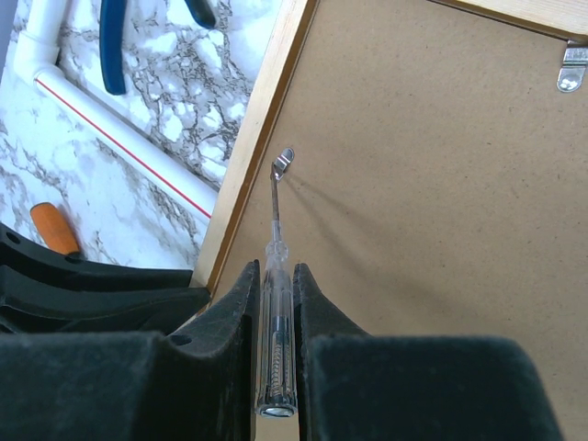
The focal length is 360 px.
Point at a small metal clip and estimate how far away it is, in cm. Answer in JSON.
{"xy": [285, 160], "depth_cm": 20.4}
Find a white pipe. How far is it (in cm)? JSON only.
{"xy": [35, 57], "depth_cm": 35.1}
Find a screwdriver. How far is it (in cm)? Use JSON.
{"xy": [277, 372], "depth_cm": 9.9}
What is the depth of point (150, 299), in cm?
20.9
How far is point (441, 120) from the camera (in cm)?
15.9
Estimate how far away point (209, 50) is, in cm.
28.1
